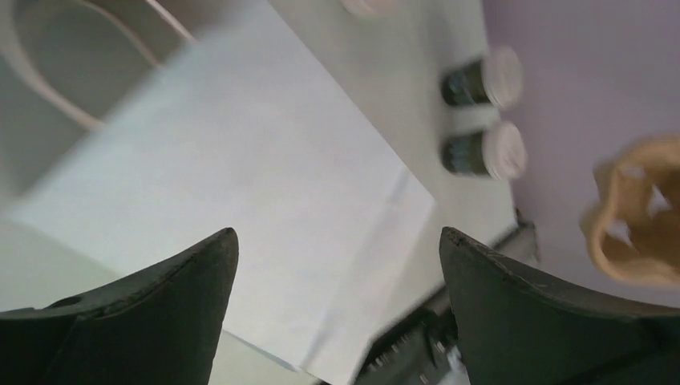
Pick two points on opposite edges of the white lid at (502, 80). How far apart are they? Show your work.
Physical span ≈ 8.7 cm
Edges: (499, 47), (506, 108)
Apparent span = sqrt((506 - 499)^2 + (108 - 47)^2) = 61 px
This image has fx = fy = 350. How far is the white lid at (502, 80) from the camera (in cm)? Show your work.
Distance = focal length * physical span / apparent span = 350 * 8.7 / 61 = 49.9 cm
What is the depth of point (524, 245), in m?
0.74
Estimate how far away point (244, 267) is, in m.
0.24
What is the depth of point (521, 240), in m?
0.74
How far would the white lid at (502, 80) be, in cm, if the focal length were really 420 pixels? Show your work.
Distance = focal length * physical span / apparent span = 420 * 8.7 / 61 = 59.9 cm
